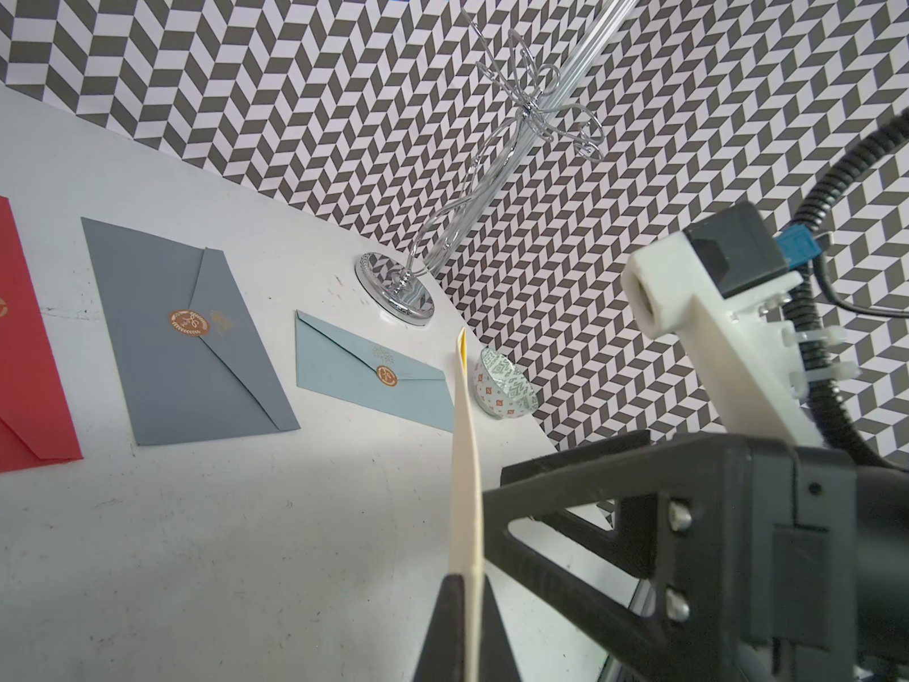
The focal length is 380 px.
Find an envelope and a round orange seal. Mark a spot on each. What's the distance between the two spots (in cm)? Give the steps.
Envelope: pixel (203, 389), depth ≈ 29.8 cm
Round orange seal: pixel (187, 320), depth ≈ 33.2 cm
Difference across the image ≈ 6.5 cm
Depth difference = 33.2 - 29.8 = 3.4 cm
Distance = √(difference across the image² + depth difference²) = √(6.5² + 3.4²) = 7.3 cm
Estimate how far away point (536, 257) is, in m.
0.771
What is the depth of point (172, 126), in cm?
46.6
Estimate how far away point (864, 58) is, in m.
0.512
